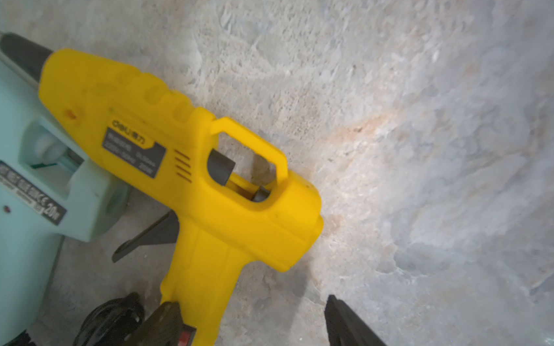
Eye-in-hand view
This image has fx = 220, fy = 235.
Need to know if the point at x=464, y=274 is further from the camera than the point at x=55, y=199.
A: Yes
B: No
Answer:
A
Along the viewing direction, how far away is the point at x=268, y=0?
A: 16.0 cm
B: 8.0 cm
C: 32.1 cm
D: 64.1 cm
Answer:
B
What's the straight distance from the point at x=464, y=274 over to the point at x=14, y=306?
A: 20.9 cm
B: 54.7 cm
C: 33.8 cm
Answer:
A
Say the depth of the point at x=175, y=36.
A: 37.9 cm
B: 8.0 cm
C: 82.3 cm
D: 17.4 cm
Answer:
B
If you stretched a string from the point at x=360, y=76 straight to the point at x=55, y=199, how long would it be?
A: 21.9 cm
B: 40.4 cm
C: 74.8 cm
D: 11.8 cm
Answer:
D
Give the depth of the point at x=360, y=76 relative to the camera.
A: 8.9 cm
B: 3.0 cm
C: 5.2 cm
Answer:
A
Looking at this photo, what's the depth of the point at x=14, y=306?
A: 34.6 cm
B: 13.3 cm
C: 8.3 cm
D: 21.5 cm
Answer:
C
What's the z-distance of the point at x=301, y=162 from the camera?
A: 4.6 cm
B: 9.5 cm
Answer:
B
